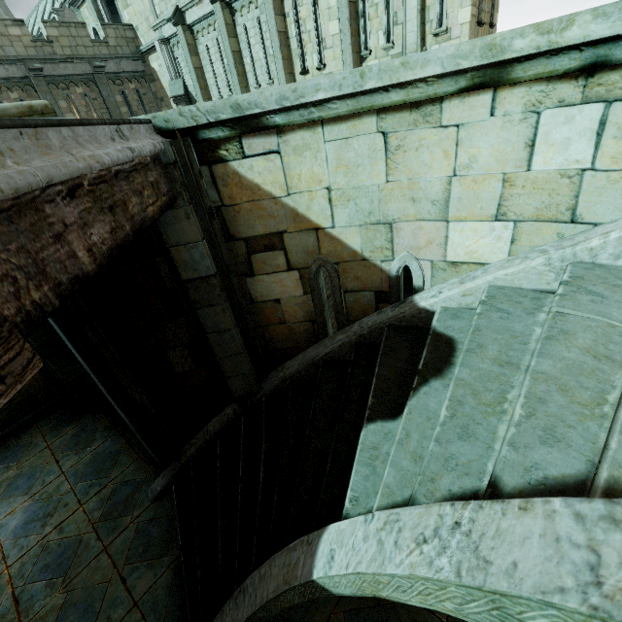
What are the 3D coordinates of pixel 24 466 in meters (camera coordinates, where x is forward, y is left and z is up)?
(5.52, 5.08, -2.75)

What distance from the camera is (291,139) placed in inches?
116

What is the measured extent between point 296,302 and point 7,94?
22.4 meters

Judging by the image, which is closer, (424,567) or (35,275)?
(424,567)

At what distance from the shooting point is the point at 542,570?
0.67 m

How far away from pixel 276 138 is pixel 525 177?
2159mm

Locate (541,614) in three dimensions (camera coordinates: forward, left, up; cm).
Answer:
(65, -48, -64)

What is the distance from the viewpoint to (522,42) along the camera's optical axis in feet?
6.55

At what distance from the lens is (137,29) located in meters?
19.0

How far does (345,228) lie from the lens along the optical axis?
3324 millimetres

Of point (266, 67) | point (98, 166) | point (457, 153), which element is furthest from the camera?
point (266, 67)

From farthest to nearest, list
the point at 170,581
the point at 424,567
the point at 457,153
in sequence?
the point at 170,581, the point at 457,153, the point at 424,567

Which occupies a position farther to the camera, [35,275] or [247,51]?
[247,51]

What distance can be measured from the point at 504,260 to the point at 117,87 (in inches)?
1005

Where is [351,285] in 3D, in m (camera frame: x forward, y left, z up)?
(3.69, -0.48, 0.31)

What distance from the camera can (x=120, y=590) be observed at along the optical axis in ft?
12.2

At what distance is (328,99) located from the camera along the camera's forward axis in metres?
2.61

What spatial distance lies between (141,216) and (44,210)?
2.83 ft

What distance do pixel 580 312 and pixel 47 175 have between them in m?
2.66

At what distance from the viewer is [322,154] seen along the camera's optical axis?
2965mm

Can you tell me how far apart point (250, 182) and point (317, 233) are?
2.85ft

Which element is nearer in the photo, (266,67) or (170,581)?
(170,581)

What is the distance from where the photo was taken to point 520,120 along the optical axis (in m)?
2.29
